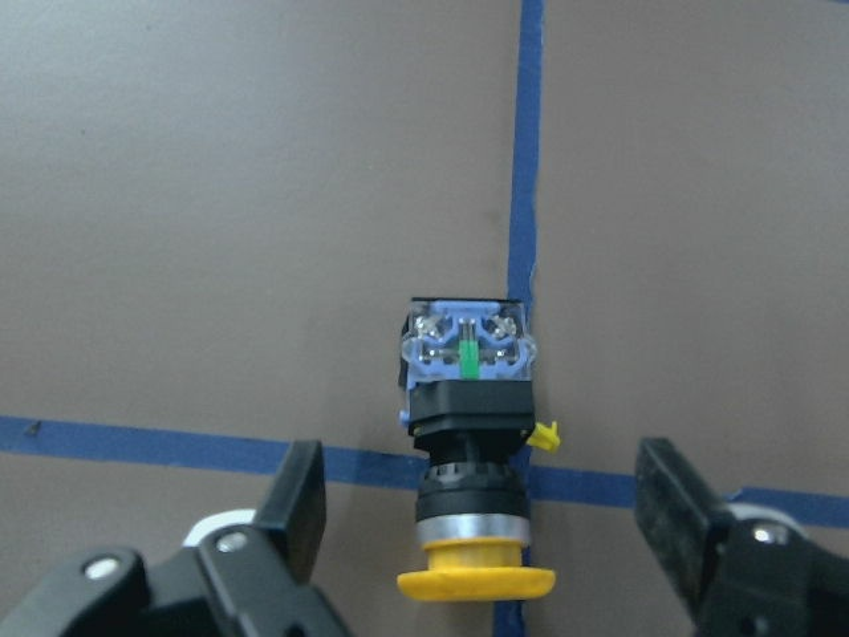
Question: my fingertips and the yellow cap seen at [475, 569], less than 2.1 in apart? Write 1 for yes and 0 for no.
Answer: 1

